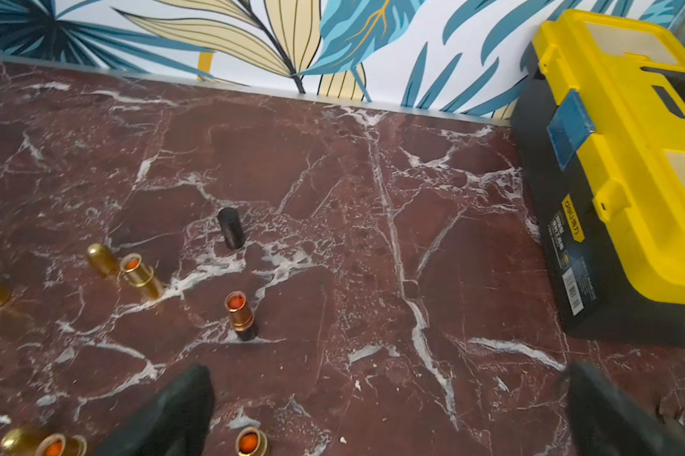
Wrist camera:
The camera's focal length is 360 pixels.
<question>Robot self-check: advance 20 centimetres in gripper direction; still short of the gold tube @ column 58, row 450?</question>
<answer>nope</answer>
<question>Along the hand's up/down axis, how far is the gold tube @ column 58, row 450 from the gripper's pointing line?</question>
<answer>down: 17.0 centimetres</answer>
<question>Sideways distance, fingertips to the gold tube @ column 58, row 450?</question>
<answer>left: 21.7 centimetres</answer>
